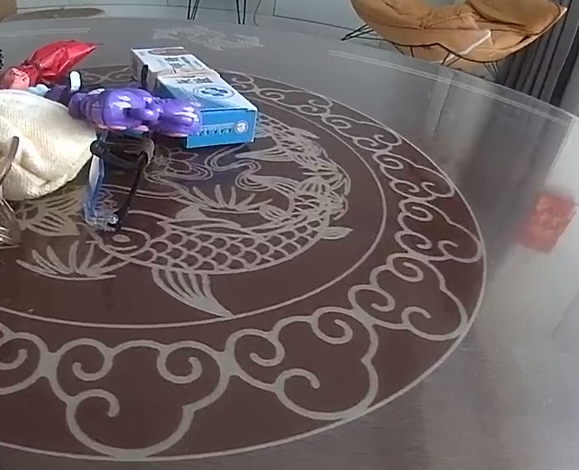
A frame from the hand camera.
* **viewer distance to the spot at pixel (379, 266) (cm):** 21
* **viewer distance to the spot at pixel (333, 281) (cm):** 19
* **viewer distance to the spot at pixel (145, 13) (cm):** 254
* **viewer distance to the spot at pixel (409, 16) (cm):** 184
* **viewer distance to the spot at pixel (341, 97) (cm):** 37
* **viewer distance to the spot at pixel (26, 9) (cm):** 246
